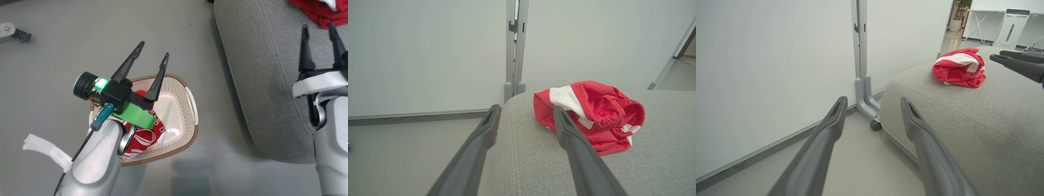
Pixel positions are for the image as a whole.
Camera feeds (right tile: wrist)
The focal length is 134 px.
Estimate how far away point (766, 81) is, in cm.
44.7
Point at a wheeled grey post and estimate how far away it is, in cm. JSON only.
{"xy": [863, 68], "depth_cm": 72.4}
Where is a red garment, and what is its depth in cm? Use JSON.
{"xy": [958, 68], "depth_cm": 37.9}
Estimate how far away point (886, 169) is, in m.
0.532
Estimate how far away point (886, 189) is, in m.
0.470
